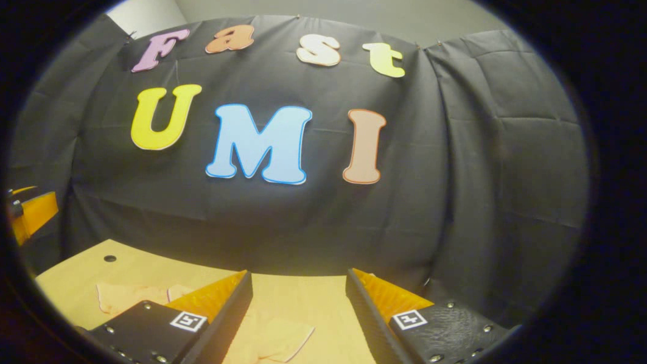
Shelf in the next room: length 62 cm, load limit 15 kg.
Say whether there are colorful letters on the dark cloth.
Yes, there are colorful letters on the dark cloth.
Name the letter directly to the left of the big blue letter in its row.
The yellow U.
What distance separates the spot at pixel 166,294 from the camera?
11.3 in
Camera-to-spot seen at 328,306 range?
16.9 in
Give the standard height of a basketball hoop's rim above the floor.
10 feet (about 3.05 m).
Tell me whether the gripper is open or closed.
The gripper is open.
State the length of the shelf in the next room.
62 cm.
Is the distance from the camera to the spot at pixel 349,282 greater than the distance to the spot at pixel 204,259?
No
